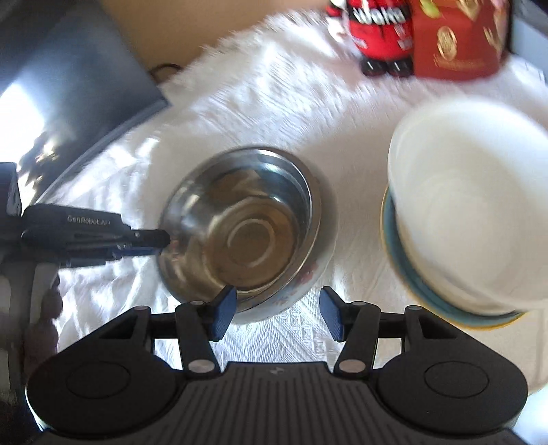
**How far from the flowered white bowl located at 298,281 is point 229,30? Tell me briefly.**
approx 16.9 inches

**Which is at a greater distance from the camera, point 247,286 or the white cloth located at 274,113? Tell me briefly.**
The white cloth located at 274,113 is further.

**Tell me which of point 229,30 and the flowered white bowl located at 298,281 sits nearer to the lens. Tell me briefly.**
The flowered white bowl located at 298,281 is the nearer one.

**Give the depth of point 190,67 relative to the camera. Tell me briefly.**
14.0 inches, roughly.

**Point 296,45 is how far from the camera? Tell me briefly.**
That's 13.5 inches.

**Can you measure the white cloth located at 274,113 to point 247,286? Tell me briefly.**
Around 10.0 inches.

